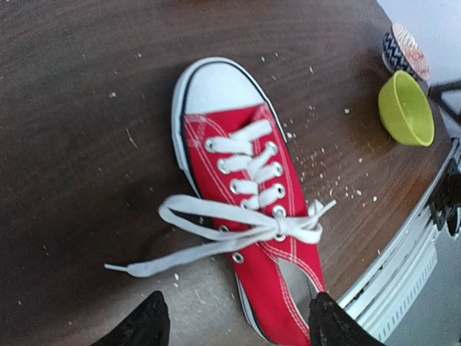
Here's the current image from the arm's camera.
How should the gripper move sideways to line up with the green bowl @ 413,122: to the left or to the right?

right

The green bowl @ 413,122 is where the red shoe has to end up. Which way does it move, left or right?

right

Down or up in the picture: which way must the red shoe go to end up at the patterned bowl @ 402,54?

up

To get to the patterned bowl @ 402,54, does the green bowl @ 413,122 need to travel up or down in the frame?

up

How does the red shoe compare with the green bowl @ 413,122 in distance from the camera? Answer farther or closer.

closer

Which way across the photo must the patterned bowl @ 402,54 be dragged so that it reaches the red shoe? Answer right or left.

left

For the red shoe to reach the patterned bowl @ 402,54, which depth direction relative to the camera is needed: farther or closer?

farther

